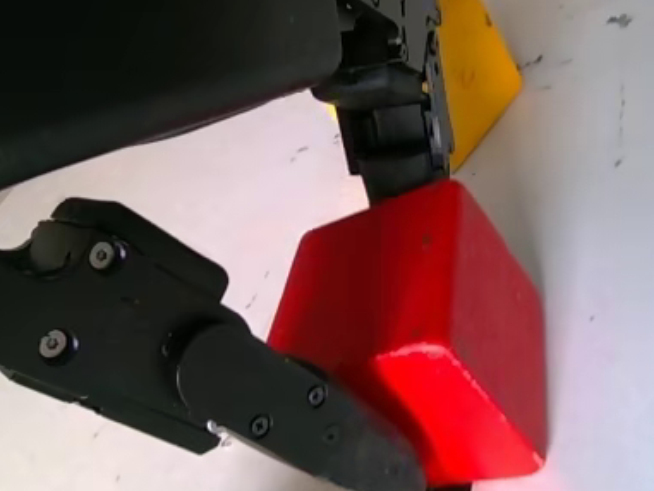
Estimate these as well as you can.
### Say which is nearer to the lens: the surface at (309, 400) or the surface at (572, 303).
The surface at (309, 400) is nearer.

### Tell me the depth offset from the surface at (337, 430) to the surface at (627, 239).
7.2 cm more distance.

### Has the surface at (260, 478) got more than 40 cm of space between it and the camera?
no

